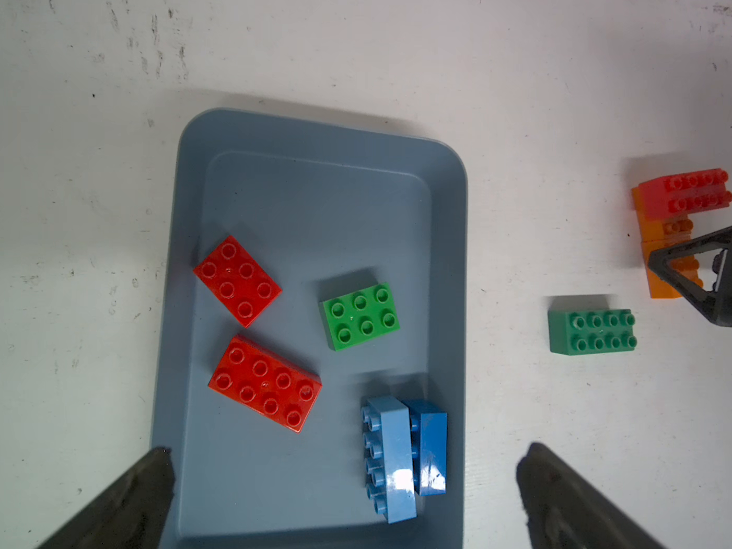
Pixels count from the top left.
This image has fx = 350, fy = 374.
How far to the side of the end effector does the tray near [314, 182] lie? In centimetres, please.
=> 2.6cm left, more or less.
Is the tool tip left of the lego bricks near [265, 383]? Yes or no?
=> No.
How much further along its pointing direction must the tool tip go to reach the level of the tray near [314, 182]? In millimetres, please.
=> Approx. 194mm.
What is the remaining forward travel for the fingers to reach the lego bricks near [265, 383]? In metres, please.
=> Estimated 0.101m.
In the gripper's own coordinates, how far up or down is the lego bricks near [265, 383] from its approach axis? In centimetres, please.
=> Move the gripper 7.2cm down.
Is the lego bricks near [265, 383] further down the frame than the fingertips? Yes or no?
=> No.
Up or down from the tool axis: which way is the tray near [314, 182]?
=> Shift up.
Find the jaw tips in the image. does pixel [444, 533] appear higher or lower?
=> In the image, pixel [444, 533] appears lower than the jaw tips.
